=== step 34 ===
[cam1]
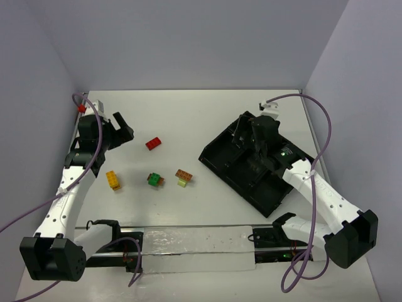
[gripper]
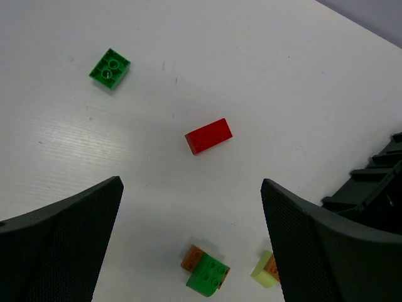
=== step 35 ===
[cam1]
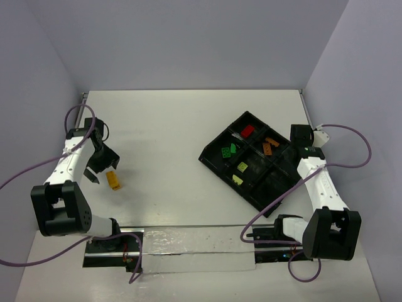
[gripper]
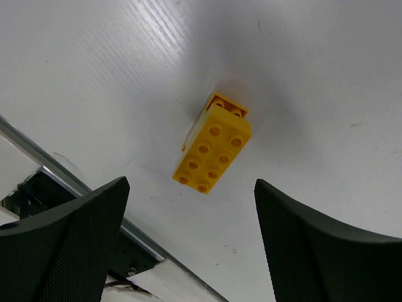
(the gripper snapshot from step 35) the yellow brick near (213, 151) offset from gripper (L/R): 1.5 cm to the right
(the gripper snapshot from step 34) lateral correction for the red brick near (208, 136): right
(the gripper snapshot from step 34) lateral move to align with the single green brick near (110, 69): 11.3 cm to the left
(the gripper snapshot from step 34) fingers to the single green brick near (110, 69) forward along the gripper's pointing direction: 20.1 cm
